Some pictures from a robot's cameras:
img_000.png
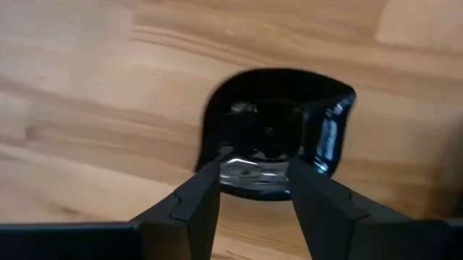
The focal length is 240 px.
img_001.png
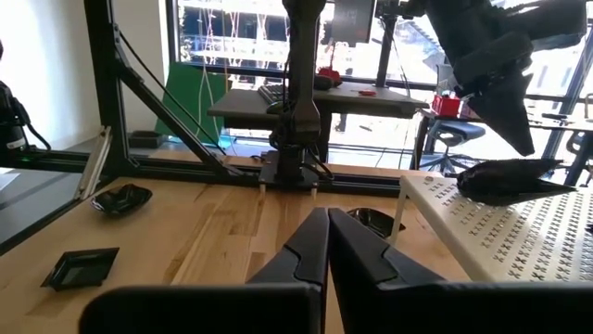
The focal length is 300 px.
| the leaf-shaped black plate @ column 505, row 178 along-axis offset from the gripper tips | 6.6 in |
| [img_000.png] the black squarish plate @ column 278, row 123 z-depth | 6.1 in |
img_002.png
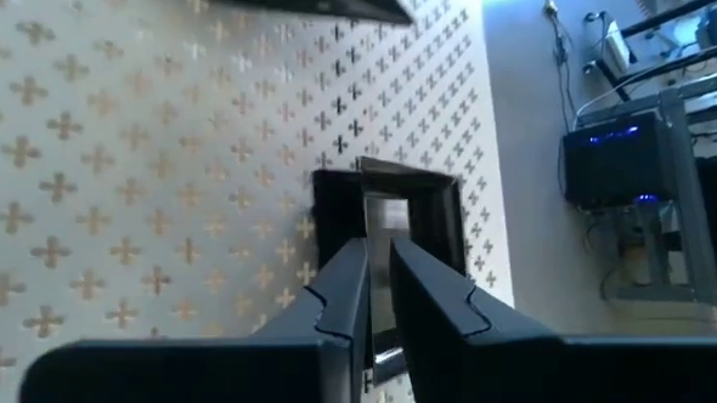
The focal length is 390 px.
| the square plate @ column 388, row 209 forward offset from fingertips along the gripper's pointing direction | 1.3 in |
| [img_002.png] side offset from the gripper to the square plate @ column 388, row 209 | right by 0.2 in |
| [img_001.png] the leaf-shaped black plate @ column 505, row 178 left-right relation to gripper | right |
